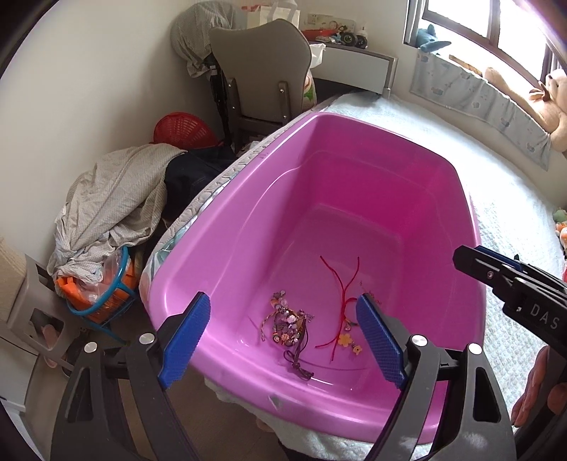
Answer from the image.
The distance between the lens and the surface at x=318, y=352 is 0.268 metres.
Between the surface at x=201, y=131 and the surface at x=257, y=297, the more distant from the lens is the surface at x=201, y=131.
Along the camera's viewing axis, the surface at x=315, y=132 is 0.298 metres out.
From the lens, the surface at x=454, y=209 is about 0.219 metres away.
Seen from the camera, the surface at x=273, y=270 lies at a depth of 0.337 metres.
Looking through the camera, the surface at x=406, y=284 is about 0.299 metres away.
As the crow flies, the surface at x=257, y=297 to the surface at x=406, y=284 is 0.232 metres.
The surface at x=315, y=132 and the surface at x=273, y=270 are 0.221 metres apart.
